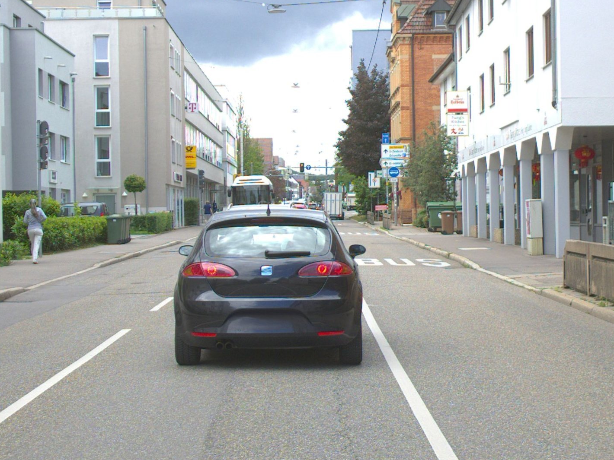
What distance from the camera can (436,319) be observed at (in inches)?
764

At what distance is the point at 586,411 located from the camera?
10.9m

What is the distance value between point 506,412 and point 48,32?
58.5 meters

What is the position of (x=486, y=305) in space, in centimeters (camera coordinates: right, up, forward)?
(268, -112, 2215)

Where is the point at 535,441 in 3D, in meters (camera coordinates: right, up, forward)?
(1.47, -1.35, 9.52)

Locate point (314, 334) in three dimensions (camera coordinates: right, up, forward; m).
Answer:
(0.06, -0.89, 12.76)

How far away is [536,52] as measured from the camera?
4097 centimetres

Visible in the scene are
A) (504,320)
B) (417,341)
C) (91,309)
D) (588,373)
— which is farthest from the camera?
(91,309)

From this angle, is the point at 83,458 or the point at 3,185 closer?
the point at 83,458

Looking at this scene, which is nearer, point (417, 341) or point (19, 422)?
point (19, 422)

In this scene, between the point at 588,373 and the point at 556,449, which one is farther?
the point at 588,373

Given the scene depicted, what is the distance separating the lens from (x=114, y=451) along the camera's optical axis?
359 inches

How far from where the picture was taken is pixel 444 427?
33.0ft

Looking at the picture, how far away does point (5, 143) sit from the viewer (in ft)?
188

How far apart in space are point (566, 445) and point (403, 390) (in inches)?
105

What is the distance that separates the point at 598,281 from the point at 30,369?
34.6 feet

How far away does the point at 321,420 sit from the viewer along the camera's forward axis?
34.0ft

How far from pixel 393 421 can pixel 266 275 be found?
2808 millimetres

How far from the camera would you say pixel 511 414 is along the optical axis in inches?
424

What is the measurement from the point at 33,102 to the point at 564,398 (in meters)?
57.5

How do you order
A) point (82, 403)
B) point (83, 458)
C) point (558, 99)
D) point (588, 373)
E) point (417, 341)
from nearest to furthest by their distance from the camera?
point (83, 458)
point (82, 403)
point (588, 373)
point (417, 341)
point (558, 99)

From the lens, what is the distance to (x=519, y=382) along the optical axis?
12615 mm

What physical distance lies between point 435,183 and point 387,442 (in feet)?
210
